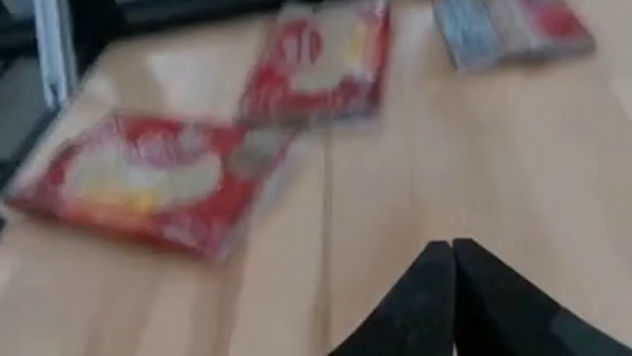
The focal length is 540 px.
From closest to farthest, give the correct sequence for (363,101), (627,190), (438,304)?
(438,304) → (627,190) → (363,101)

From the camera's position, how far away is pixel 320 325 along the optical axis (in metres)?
0.247

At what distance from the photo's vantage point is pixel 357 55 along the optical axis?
399mm

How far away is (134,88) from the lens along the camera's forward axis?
0.472m

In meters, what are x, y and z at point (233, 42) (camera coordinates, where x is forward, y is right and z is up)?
(0.497, -0.072, 0.123)

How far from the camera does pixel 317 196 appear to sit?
1.027 ft

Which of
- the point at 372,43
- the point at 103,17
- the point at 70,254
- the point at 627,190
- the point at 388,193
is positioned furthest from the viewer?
the point at 103,17

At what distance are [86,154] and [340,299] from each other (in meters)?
0.217

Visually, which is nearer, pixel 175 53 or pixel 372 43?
pixel 372 43

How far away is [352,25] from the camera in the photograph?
1.427 feet

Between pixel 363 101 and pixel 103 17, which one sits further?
pixel 103 17

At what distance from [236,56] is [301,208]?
8.44 inches

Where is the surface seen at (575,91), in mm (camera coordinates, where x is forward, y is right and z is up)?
(325, 168, 56)

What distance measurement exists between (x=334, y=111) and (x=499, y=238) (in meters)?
0.148

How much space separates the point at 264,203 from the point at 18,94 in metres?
2.709

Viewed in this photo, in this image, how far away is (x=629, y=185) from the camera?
25.8 centimetres

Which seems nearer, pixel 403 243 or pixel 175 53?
pixel 403 243

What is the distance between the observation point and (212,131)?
14.34 inches

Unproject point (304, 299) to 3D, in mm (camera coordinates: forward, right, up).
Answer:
(261, -4, -58)

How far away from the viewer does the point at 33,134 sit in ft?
1.475

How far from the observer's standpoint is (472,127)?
0.324m

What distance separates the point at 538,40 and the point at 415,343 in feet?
1.155

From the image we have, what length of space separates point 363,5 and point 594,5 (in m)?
0.192
